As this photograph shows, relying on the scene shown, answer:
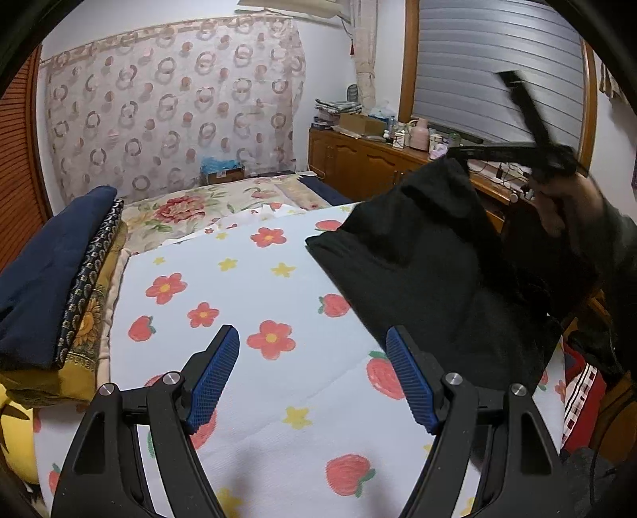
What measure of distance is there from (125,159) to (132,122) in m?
0.295

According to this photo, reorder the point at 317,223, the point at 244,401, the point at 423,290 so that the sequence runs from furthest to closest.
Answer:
the point at 317,223 > the point at 423,290 > the point at 244,401

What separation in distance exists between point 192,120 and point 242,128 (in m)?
0.424

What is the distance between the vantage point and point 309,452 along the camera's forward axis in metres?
0.137

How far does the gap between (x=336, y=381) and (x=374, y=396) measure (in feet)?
0.111

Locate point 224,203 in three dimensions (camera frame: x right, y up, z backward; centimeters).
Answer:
(-40.9, 29.3, -106.0)

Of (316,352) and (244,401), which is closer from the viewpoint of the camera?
(244,401)

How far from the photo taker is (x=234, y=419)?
5.94 inches

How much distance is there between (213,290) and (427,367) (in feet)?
0.763

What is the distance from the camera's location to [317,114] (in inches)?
76.11

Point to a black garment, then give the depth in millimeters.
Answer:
(430, 255), 277 millimeters

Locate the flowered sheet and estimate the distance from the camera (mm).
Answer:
[255, 303], 246 mm

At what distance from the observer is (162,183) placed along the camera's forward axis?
5.248ft

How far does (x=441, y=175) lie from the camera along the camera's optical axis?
258 millimetres

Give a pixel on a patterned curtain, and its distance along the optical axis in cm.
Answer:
(171, 120), 136.8 cm

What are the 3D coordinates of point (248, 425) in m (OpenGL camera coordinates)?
(-0.047, -0.116, -0.149)

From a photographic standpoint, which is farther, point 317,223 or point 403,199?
point 317,223

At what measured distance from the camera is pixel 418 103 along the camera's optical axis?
1.472m

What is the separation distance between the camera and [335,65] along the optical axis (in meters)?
1.692

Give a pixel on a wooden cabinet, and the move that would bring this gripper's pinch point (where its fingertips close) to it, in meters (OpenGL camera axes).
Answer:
(358, 163), offset (0.334, 0.785, -1.527)

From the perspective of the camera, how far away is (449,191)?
25.6 cm
